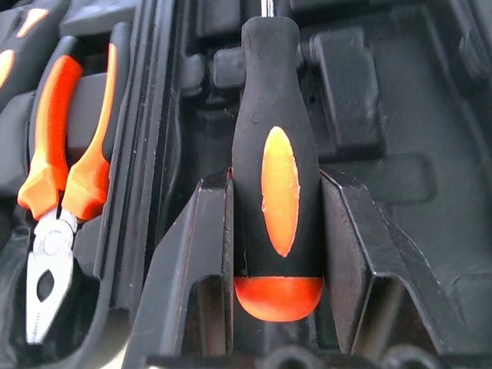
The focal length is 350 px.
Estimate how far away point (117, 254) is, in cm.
12.5
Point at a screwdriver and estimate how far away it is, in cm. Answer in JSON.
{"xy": [274, 169], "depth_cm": 7.7}
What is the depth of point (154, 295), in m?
0.055
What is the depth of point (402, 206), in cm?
12.4
